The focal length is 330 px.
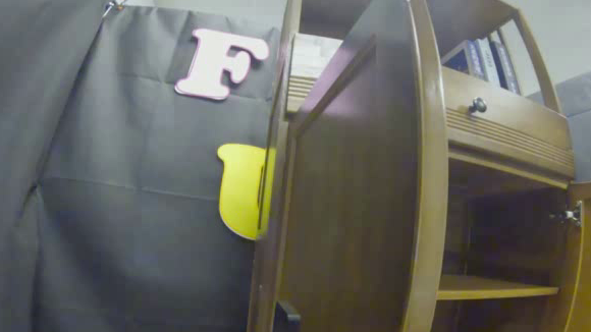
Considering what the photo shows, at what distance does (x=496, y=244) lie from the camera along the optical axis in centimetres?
69.9

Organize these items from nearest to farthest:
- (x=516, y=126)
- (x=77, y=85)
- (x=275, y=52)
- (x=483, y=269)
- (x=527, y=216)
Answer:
1. (x=516, y=126)
2. (x=527, y=216)
3. (x=483, y=269)
4. (x=77, y=85)
5. (x=275, y=52)

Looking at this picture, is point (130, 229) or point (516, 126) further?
point (130, 229)

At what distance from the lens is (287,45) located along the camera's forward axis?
471 mm

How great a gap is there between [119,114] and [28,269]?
567 mm

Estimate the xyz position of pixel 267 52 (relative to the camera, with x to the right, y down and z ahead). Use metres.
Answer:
(-0.094, -0.485, 1.145)

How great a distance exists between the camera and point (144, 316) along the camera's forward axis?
72.7cm

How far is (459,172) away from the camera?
21.99 inches

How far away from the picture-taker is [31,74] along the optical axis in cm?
62.2

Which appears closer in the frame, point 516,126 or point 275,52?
point 516,126

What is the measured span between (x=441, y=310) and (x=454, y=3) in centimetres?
97.2

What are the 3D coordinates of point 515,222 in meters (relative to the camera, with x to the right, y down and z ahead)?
(0.538, 0.125, 0.652)

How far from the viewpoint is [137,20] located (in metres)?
1.013

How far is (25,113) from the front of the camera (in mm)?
611

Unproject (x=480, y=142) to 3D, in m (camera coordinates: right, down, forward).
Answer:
(0.296, -0.057, 0.466)

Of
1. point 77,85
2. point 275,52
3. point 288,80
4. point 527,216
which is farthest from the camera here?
point 275,52

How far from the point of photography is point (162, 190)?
0.863m

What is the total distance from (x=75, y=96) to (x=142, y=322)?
793mm

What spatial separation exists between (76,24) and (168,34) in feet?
1.133

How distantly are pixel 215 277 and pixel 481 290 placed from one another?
0.684 meters

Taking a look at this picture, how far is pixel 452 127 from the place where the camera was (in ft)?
1.514

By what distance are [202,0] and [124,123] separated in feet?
6.124
